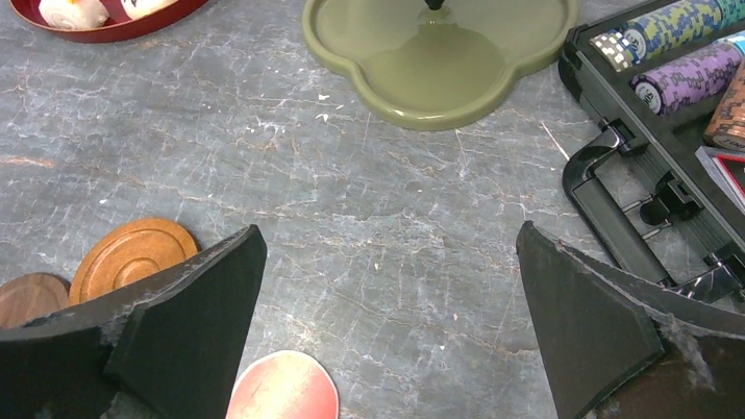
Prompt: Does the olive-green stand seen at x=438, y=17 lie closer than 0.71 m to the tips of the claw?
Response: Yes.

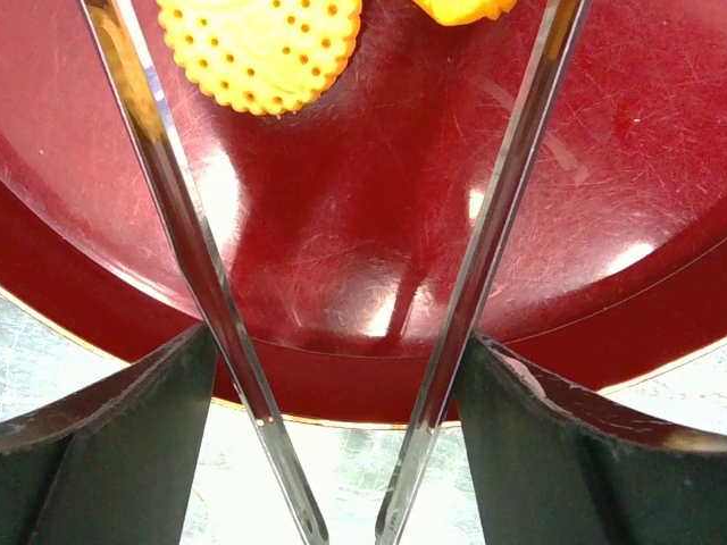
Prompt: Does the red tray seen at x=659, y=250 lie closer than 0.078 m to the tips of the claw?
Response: No.

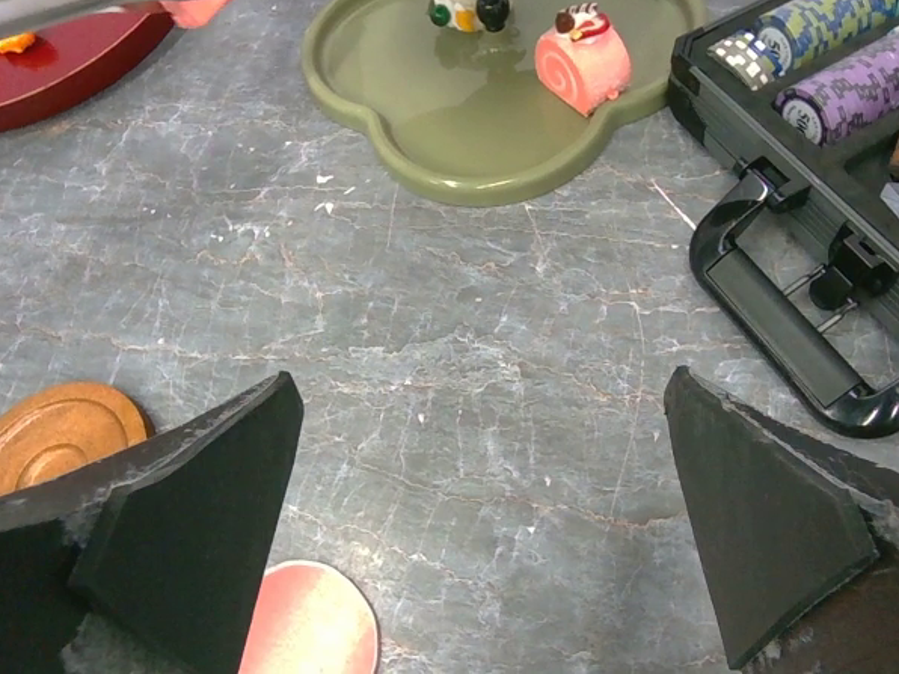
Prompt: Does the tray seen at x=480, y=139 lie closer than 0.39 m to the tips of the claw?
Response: Yes.

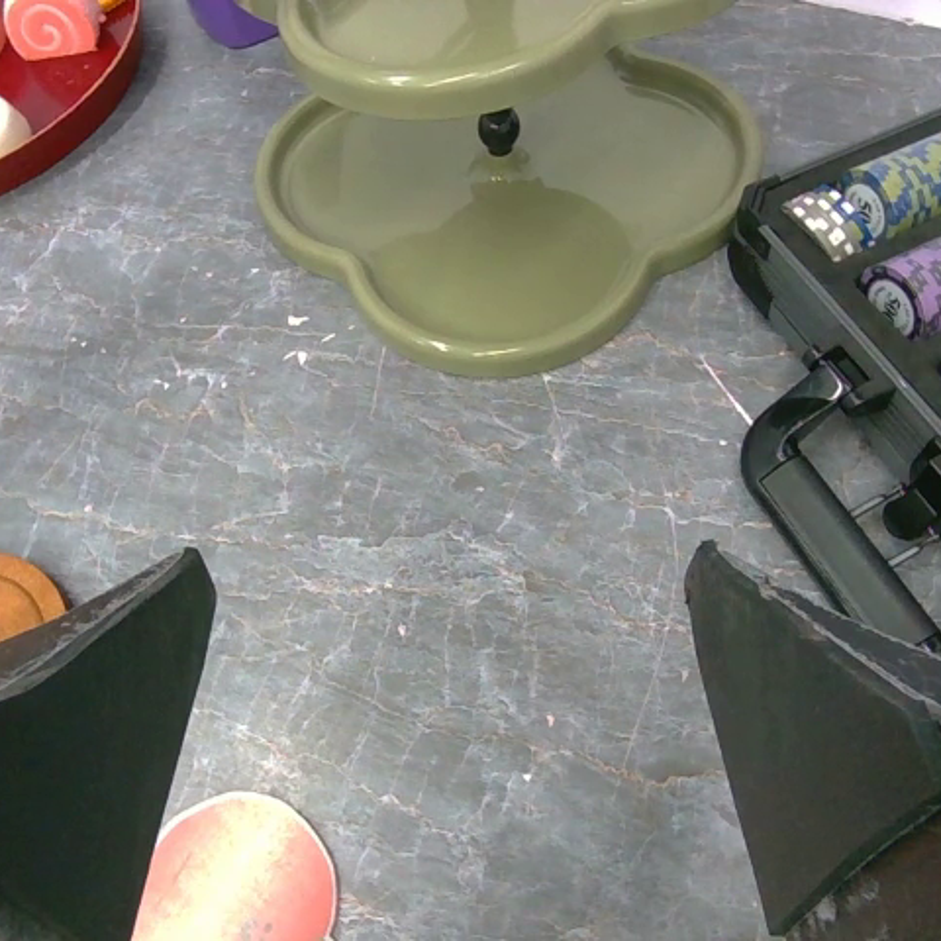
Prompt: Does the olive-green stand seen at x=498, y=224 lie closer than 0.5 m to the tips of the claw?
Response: Yes.

